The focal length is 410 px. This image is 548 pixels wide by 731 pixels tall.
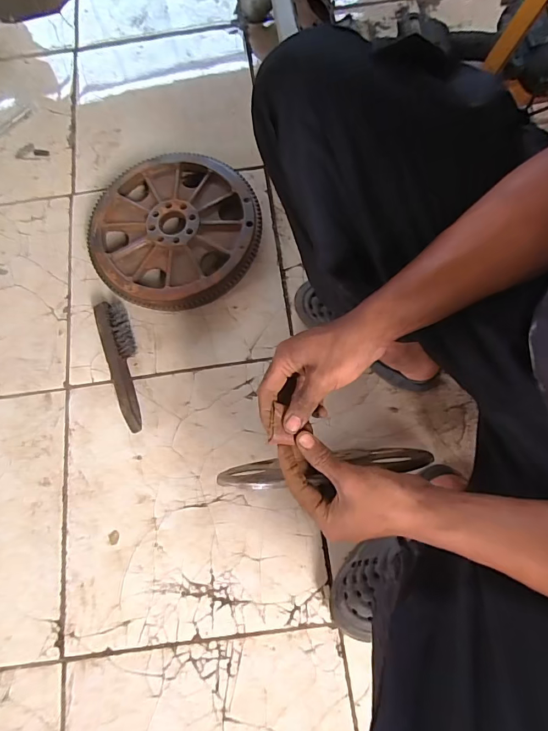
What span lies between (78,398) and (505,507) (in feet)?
2.137

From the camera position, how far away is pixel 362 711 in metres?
0.630

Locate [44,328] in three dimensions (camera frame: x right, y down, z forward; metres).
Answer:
(-0.423, -0.070, 0.749)

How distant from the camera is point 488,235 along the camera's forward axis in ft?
1.127

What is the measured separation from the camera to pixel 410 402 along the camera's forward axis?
71.4 centimetres

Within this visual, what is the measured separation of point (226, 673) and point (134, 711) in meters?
0.135

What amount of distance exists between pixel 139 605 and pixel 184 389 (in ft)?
1.084

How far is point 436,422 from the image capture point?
70.6 centimetres

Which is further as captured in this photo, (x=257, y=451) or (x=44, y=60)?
(x=44, y=60)

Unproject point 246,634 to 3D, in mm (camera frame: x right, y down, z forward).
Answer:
(-42, 393, 648)

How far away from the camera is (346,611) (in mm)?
611

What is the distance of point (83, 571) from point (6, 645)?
5.51 inches

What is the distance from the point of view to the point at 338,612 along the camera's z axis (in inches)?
24.13

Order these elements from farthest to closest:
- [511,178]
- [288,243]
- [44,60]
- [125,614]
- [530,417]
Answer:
[44,60] → [288,243] → [125,614] → [530,417] → [511,178]

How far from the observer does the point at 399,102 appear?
1.134 feet

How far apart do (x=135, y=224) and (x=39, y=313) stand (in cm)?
24.3

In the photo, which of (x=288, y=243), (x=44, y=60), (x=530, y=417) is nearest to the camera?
(x=530, y=417)

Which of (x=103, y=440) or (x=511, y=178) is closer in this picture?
(x=511, y=178)

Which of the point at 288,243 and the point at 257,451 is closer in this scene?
the point at 257,451

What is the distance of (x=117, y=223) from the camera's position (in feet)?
2.486

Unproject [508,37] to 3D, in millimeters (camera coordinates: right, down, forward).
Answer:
(304, -427, 512)

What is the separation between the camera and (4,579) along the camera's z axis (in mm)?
660

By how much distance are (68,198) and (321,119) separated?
0.677 metres
